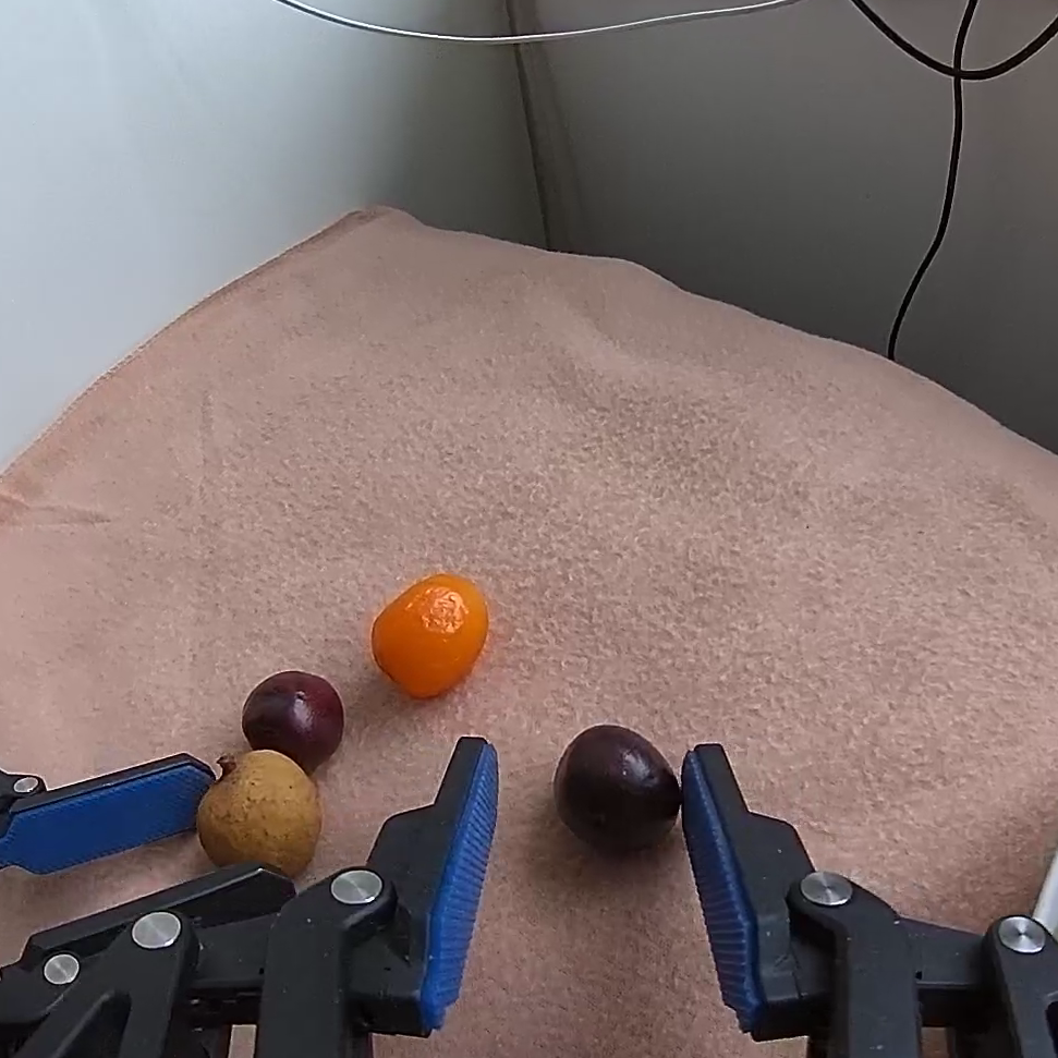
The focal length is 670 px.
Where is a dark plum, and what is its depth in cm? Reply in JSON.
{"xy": [617, 790], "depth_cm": 11.7}
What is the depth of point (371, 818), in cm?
13.8
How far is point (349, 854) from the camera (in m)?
0.134
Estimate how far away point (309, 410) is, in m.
0.216
